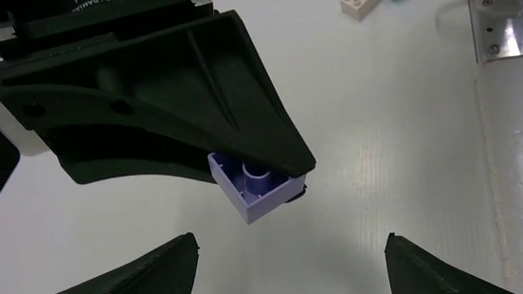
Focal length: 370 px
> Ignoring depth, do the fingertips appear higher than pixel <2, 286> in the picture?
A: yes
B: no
A
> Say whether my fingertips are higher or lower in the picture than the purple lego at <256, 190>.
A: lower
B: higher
A
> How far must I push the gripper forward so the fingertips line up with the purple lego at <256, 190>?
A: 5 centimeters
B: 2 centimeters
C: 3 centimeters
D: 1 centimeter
C
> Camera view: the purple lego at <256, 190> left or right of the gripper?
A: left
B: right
A
